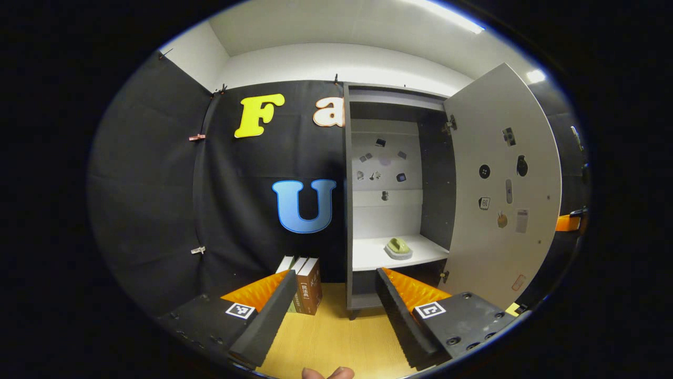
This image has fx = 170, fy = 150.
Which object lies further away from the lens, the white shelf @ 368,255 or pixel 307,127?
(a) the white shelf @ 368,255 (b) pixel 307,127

b

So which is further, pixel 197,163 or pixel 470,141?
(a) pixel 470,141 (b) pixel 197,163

b

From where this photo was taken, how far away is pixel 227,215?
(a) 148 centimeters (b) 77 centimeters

b

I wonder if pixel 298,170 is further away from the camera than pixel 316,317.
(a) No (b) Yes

b

